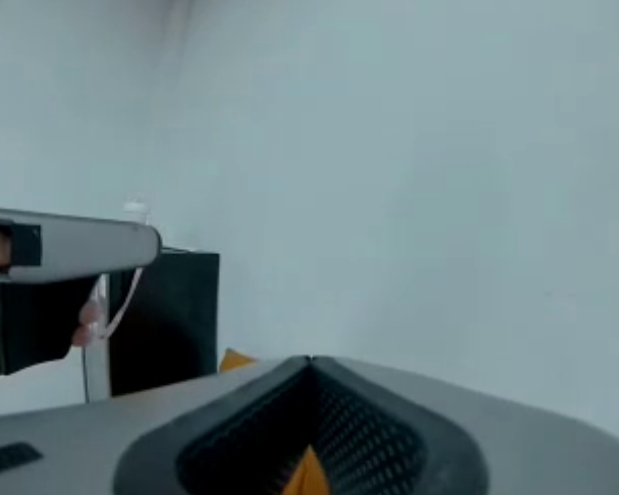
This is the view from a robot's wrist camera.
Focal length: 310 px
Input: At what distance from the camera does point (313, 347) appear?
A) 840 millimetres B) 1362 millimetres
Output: A
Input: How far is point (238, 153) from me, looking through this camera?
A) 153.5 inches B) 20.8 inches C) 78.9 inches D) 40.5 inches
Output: D
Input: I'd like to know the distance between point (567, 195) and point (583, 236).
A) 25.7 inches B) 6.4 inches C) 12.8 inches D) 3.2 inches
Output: D
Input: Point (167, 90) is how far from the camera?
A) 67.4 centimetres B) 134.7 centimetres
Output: B
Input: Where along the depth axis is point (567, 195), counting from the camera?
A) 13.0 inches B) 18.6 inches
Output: B
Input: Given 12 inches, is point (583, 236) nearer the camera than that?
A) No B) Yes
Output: A
